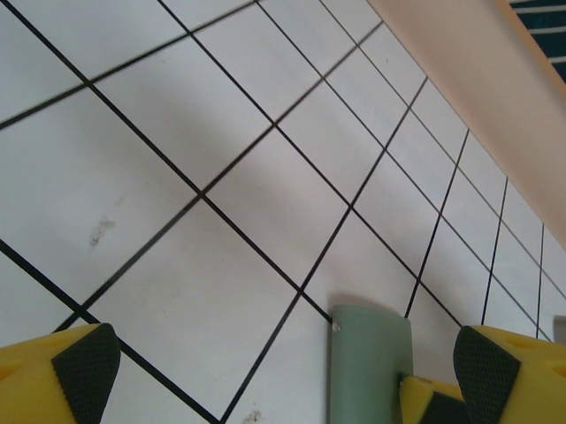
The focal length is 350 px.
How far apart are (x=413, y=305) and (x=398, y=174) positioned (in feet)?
0.451

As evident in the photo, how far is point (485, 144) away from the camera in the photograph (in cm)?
52.3

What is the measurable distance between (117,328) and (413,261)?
265mm

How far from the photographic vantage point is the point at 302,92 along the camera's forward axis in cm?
33.2

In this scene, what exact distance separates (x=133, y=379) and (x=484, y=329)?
16.9cm

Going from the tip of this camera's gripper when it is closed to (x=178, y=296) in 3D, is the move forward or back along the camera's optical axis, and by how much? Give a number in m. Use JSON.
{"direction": "forward", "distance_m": 0.113}

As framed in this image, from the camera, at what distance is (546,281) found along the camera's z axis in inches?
18.96

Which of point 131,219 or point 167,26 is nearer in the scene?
point 131,219

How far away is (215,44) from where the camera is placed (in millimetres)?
291

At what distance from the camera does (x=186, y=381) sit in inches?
7.62

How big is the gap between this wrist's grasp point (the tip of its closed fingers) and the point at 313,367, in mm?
164

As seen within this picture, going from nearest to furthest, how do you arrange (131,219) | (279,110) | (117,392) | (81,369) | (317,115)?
(81,369) → (117,392) → (131,219) → (279,110) → (317,115)

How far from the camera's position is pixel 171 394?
18.7 cm

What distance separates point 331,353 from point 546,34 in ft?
1.557

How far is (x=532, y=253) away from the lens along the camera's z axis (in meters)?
0.489

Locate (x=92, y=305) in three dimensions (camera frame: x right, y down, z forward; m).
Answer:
(-0.099, 0.048, 0.181)

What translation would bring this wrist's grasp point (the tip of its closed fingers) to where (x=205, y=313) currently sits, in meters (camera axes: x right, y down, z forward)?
(-0.047, 0.026, 0.119)

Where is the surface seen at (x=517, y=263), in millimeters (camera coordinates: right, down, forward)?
(310, 65, 454)

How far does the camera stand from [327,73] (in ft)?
1.196

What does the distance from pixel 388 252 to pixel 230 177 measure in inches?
6.45

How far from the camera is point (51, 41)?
0.216 meters

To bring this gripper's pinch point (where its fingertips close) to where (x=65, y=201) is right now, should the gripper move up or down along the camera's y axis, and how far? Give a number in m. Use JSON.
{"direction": "up", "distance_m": 0.041}

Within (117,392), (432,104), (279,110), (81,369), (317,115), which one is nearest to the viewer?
(81,369)

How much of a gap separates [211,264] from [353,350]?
0.114 metres

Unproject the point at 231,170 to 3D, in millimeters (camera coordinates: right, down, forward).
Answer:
(-37, -32, 258)

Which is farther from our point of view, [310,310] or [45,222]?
[310,310]

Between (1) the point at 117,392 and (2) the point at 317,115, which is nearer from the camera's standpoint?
(1) the point at 117,392
